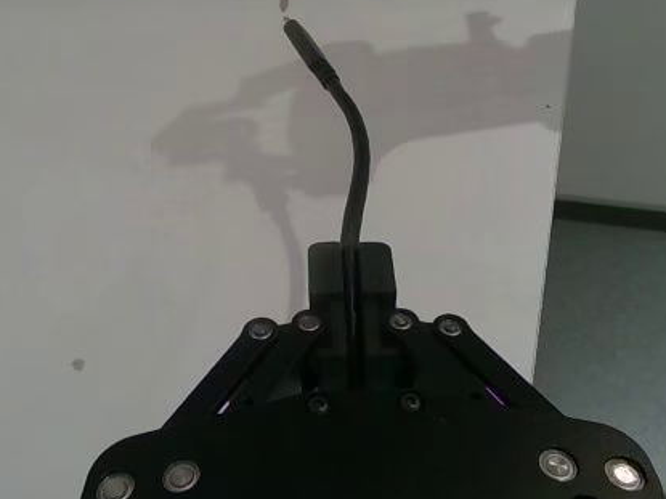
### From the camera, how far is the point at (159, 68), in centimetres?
Looks like 35 centimetres.

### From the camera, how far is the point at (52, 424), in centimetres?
Looks like 25 centimetres.

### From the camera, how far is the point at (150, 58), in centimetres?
Looks like 35 centimetres.

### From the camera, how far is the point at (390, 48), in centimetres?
Looks like 33 centimetres.

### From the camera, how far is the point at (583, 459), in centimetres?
Looks like 10 centimetres.

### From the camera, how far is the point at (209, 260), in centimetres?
Looks like 28 centimetres.

